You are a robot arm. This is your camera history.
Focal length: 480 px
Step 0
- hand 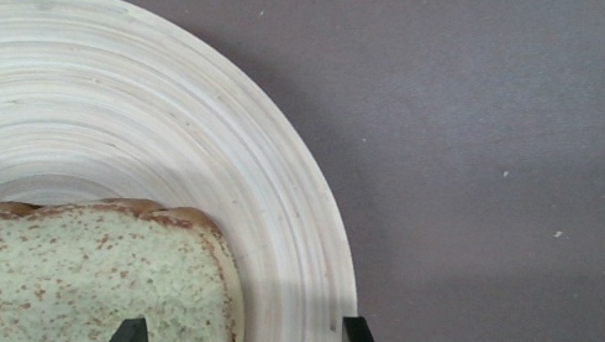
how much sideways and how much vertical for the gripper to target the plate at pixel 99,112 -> 7.3 cm to the left, 7.6 cm up
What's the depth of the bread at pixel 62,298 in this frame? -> 22.6 cm
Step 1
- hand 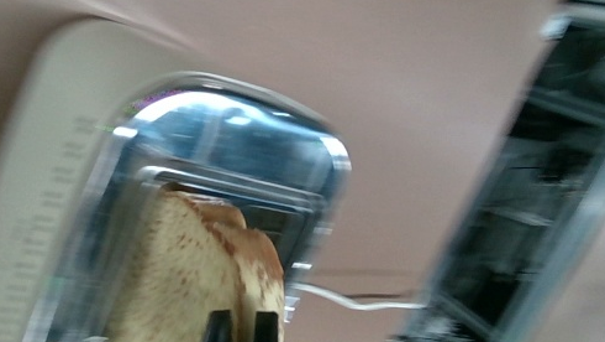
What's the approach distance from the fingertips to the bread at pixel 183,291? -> 1.9 cm
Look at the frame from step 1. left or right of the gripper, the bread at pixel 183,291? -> left
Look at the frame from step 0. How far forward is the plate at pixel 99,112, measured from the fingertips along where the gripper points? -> 7.6 cm
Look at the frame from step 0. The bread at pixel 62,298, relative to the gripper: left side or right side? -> left
